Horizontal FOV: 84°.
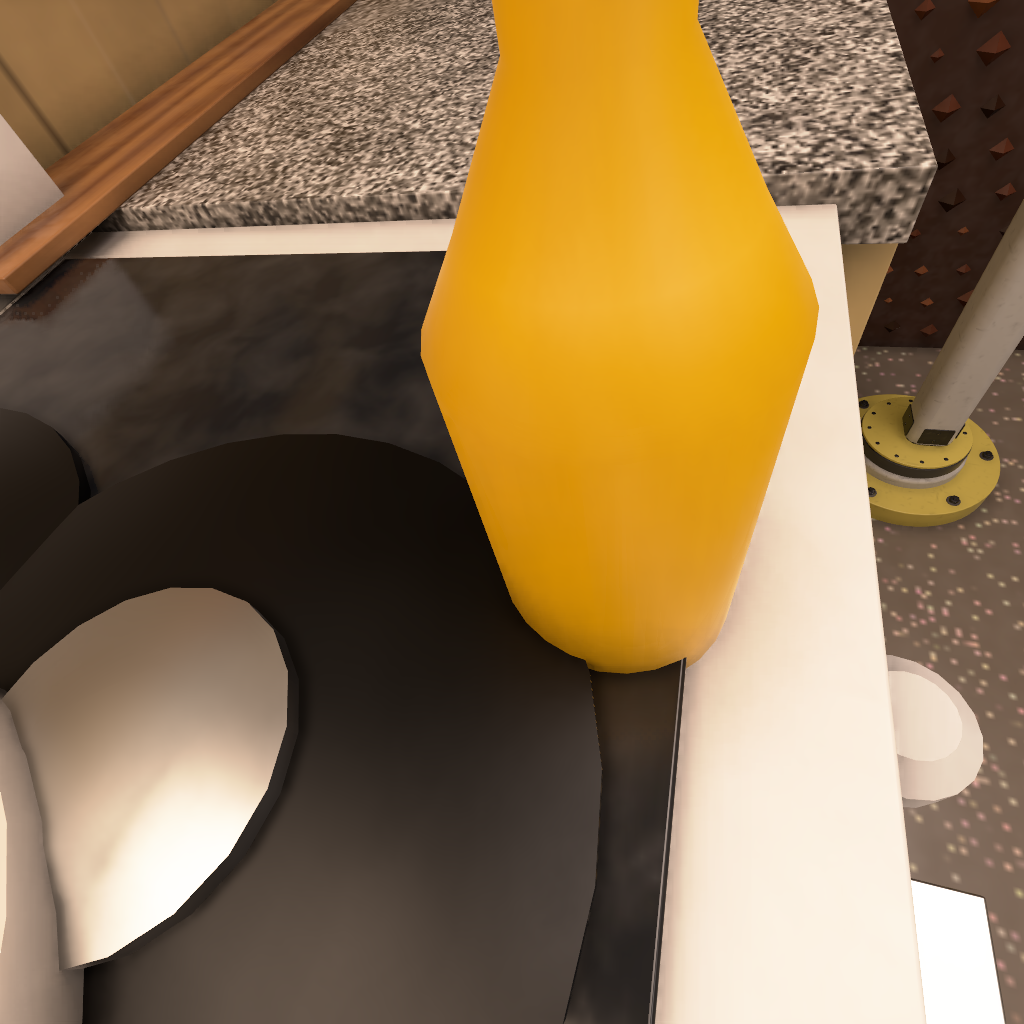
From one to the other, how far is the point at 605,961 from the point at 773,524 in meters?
0.172

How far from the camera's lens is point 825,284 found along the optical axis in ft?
1.079

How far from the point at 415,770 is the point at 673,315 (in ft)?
0.509

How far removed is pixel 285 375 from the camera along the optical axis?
1.120 ft

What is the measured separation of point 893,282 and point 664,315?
1.671m

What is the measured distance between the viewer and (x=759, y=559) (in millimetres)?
237

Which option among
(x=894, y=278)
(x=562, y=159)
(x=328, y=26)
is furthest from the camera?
(x=894, y=278)

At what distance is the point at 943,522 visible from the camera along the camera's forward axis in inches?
47.70

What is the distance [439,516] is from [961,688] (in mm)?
1200

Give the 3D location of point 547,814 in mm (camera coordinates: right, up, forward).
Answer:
(11, -92, 174)

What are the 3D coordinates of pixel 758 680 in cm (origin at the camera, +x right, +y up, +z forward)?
(9.1, -6.2, 21.0)

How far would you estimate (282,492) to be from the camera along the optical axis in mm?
266

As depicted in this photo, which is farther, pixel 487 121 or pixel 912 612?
pixel 912 612

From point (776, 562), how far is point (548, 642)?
104 mm

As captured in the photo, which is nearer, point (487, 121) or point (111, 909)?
point (487, 121)

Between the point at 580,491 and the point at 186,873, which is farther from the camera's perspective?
the point at 186,873

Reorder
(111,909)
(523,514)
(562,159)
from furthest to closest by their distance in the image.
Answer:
(111,909), (523,514), (562,159)

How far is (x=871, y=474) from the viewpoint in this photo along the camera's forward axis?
49.75 inches

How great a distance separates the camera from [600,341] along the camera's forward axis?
10.0cm

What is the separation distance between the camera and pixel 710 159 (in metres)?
0.092

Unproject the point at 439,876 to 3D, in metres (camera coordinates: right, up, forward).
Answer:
(-0.021, -0.106, 0.166)

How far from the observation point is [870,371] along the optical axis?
1499 mm

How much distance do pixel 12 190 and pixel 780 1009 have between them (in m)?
0.727
